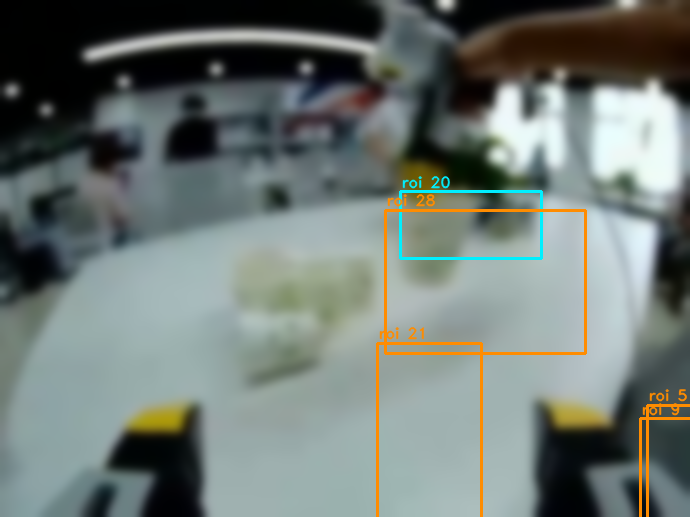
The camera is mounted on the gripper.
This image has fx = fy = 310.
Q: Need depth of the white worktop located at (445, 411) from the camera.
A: 0.254 m
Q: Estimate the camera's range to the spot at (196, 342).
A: 0.380 m
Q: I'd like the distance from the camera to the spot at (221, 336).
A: 0.395 m
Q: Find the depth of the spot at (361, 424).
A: 0.249 m
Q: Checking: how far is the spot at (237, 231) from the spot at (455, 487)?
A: 0.948 m
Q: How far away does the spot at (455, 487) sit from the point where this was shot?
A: 0.175 m
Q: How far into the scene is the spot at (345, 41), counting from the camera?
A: 3.488 m
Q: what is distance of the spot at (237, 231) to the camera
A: 0.978 m
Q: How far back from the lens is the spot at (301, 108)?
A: 5.186 m
